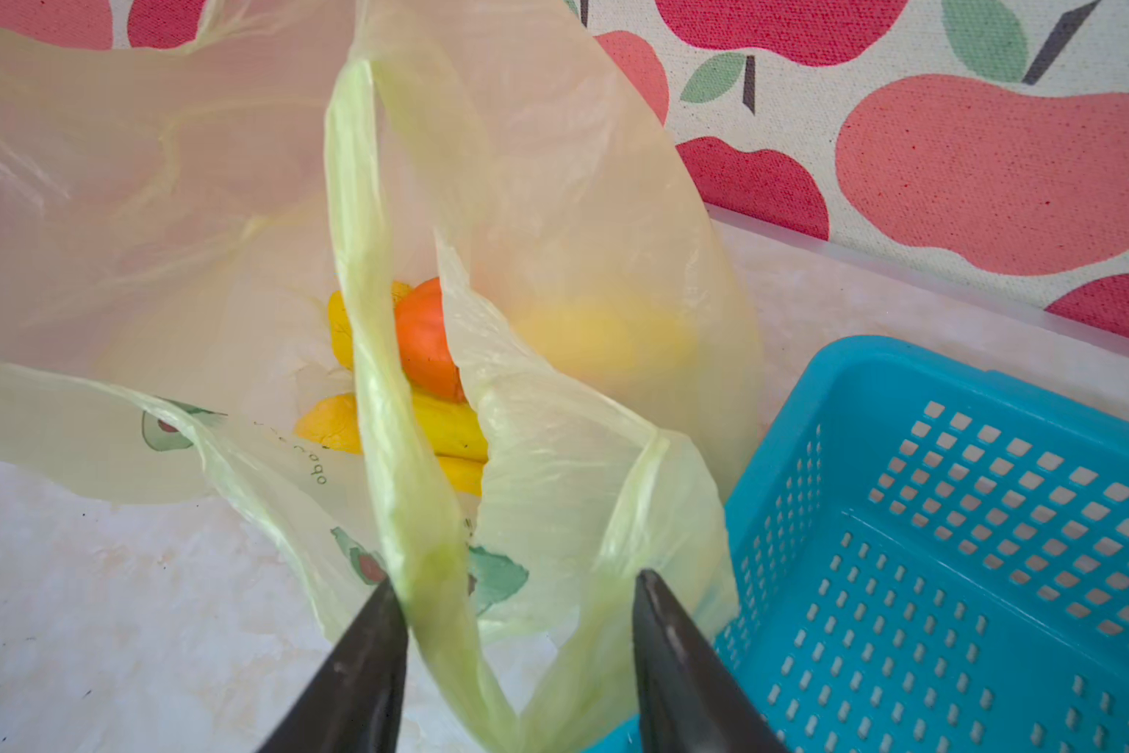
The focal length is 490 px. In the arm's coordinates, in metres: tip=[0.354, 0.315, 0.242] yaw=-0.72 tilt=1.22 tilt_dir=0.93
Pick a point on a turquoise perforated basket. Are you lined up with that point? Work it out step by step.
Turquoise perforated basket: pixel (950, 369)
Going straight down, the gripper lands at: (603, 728)
Offset right in the image ≈ 0.182 m
Offset up in the image ≈ 0.109 m
Image right, in the arm's axes = (cos(yaw), sin(yaw)) = (cos(-0.72), sin(-0.72)) = (0.752, -0.659)
Image up, in the arm's axes = (-sin(yaw), cos(yaw)) = (0.659, 0.752)
Move = offset right × image right + offset up × image up = 0.182 × (0.752, -0.659) + 0.109 × (0.659, 0.752) = (0.209, -0.038) m
New position = tip + move = (0.354, 0.315) + (0.209, -0.038) = (0.563, 0.277) m
Distance to move = √(0.209² + (-0.038)²) = 0.212 m
Lined up (within 0.02 m)? 0.212 ≥ 0.02, so no
